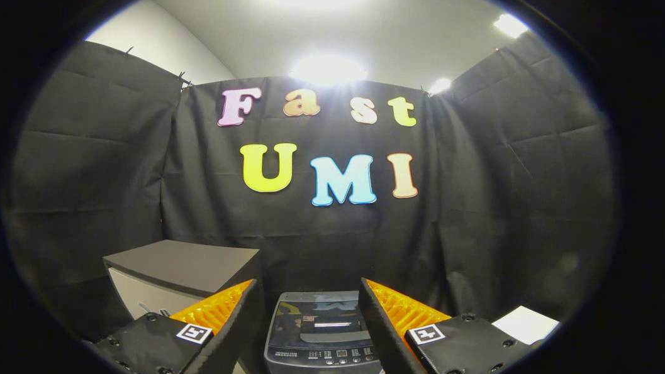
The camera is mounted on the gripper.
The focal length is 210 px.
Along the viewing direction, how far away is pixel x=299, y=165? I need it in centimeters. Answer: 114.2
What's the as-the-crow-flies distance from pixel x=432, y=207 to pixel x=389, y=78? I need it in centimeters. Answer: 213.8
Distance, pixel x=453, y=120 to pixel x=245, y=128? I need it in centimeters. Answer: 128.7
